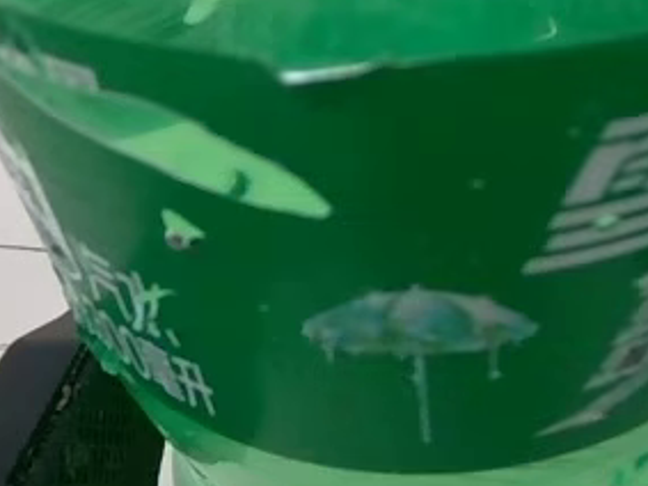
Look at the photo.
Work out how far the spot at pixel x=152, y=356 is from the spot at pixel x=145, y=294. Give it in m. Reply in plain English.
The distance separating the spot at pixel x=152, y=356 and the spot at pixel x=145, y=294 is roughly 0.006 meters.

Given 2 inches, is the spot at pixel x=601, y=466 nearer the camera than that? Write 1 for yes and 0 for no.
0

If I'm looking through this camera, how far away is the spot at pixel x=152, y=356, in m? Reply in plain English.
The spot at pixel x=152, y=356 appears at a camera distance of 0.062 meters.

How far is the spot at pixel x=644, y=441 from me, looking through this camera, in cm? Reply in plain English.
The distance between the lens and the spot at pixel x=644, y=441 is 7.1 centimeters.

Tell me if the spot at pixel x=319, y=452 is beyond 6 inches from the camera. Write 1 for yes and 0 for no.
0

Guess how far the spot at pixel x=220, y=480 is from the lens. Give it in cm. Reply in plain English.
The spot at pixel x=220, y=480 has a depth from the camera of 7.3 centimeters.

